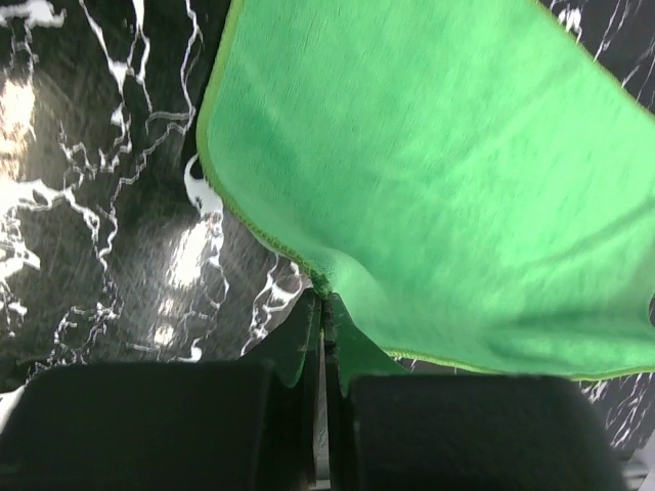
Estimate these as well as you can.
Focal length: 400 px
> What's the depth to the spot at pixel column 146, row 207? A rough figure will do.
0.21 meters
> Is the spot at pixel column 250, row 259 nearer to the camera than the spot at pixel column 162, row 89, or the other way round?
the spot at pixel column 162, row 89
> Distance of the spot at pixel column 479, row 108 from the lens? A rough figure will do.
0.27 meters
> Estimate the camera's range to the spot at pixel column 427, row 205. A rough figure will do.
0.28 meters
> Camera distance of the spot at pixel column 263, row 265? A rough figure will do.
0.25 meters
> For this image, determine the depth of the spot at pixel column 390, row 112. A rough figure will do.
0.25 meters
